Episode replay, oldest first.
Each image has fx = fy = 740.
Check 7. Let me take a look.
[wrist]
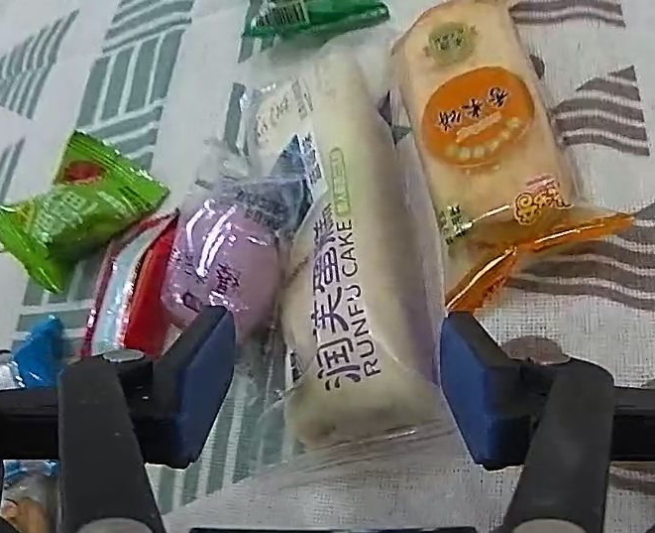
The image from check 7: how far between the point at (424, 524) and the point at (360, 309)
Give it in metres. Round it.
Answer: 0.05 meters
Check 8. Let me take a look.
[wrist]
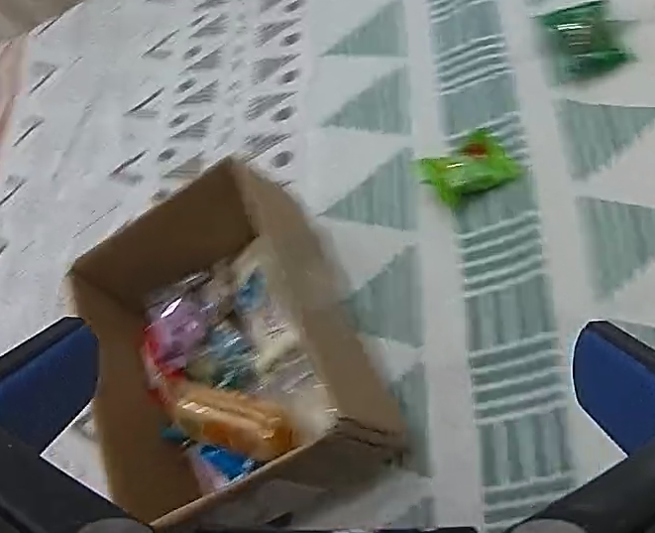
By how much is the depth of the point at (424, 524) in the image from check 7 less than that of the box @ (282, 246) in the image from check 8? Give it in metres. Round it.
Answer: 0.25 meters
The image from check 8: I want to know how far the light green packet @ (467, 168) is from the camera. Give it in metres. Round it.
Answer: 0.45 meters
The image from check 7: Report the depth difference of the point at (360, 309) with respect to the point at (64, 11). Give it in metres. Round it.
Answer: -0.18 meters
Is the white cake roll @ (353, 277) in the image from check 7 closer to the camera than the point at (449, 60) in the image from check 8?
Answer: yep
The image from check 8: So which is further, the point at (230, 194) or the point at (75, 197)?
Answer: the point at (75, 197)
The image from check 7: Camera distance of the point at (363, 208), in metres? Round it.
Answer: 0.18 meters
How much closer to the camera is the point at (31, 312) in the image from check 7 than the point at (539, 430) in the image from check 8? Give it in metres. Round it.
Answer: 0.13 meters
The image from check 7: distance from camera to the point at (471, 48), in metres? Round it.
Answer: 0.19 meters
